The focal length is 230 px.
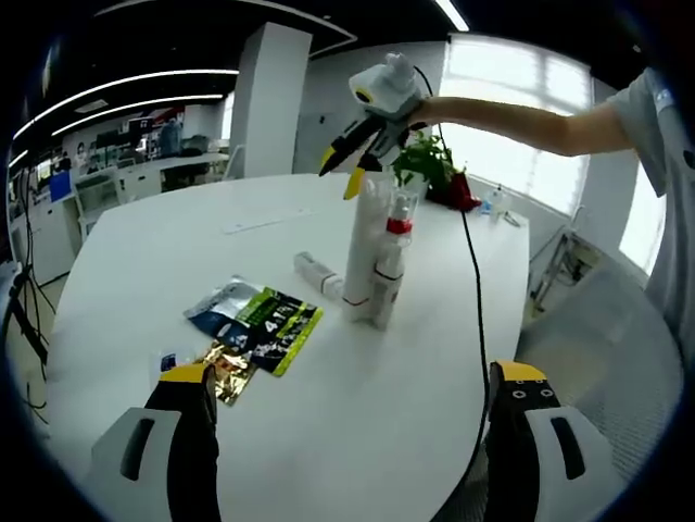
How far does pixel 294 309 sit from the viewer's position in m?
0.30

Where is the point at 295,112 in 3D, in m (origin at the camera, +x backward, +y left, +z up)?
(-2.581, 0.761, 2.004)

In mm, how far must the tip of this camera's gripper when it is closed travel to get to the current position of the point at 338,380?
118

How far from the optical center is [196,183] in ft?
8.36

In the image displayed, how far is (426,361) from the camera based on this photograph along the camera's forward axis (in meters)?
0.25

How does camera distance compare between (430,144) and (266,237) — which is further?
(430,144)

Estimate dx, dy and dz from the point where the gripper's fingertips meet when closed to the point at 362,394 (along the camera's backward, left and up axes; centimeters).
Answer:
(-8.0, -1.3, -8.4)

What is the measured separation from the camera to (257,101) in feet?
7.01

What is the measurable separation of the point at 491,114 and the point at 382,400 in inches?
15.01

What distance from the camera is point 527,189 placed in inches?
70.07

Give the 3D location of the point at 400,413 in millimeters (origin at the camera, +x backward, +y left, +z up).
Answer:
(-187, -47, -151)

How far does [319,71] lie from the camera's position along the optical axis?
2802 millimetres

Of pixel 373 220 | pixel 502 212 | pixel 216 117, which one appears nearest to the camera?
pixel 373 220

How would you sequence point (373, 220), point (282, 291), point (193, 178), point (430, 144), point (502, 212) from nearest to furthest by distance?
point (373, 220) → point (282, 291) → point (430, 144) → point (502, 212) → point (193, 178)

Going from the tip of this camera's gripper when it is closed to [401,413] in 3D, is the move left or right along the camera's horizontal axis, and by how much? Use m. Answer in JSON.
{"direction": "right", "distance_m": 0.051}

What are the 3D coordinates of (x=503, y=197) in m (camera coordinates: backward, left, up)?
(-1.263, -1.018, 0.427)

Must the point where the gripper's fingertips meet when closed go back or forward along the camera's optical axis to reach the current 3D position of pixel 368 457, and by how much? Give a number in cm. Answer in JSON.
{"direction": "forward", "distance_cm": 2.1}

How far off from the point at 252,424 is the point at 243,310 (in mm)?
156

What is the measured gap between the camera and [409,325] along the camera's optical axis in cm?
30.4

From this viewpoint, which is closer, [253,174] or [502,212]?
[502,212]

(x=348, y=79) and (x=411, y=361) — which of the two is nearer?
(x=411, y=361)

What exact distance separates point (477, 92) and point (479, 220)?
6.482 ft

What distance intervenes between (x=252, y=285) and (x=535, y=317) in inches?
90.67

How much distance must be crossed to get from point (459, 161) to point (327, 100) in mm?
2186

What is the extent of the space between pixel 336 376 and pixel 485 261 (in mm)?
507

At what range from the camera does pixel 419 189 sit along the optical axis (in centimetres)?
102.1

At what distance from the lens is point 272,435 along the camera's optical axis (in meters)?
0.15
